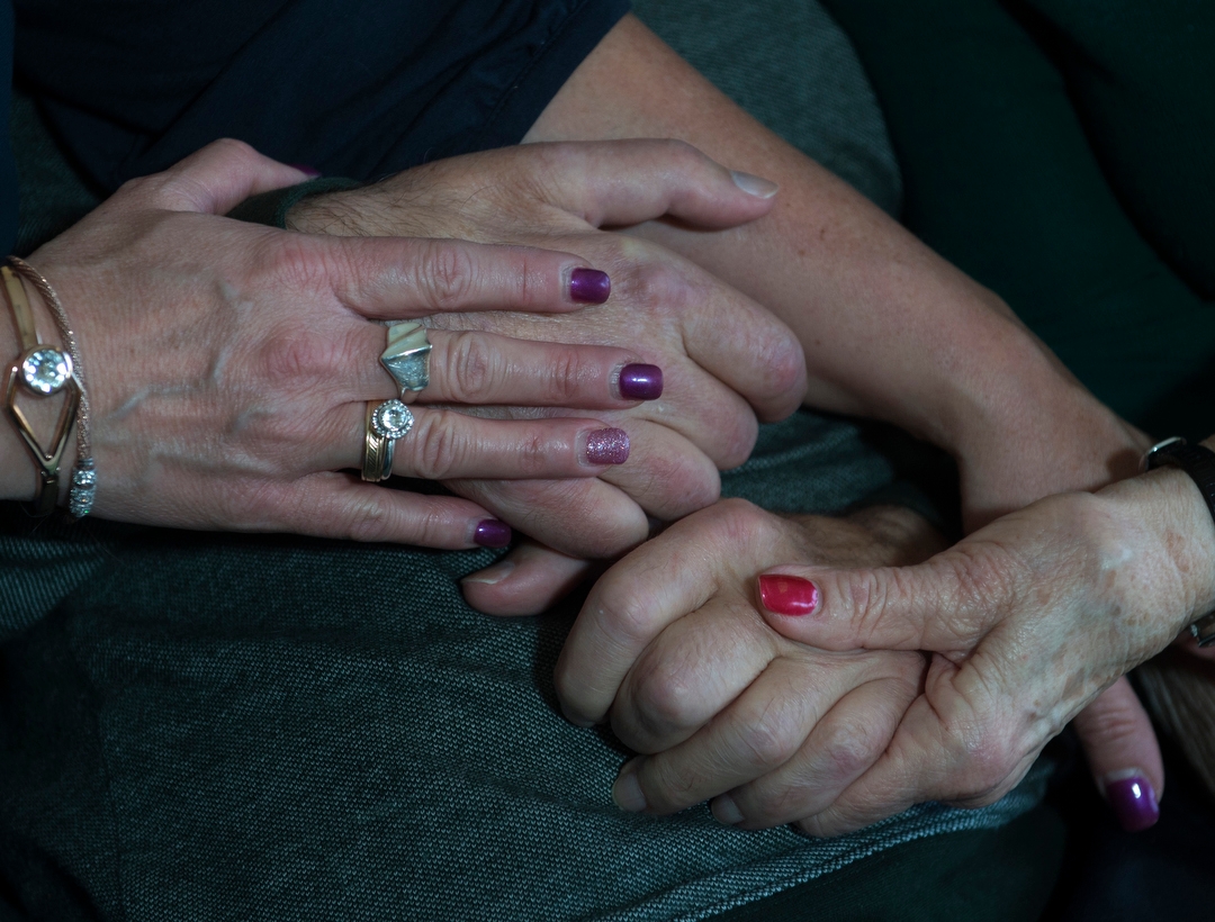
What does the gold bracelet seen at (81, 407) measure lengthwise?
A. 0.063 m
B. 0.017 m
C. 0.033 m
A
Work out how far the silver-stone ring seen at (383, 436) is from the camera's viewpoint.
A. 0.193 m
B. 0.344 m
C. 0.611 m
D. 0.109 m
B
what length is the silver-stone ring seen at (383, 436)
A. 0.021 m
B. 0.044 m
A
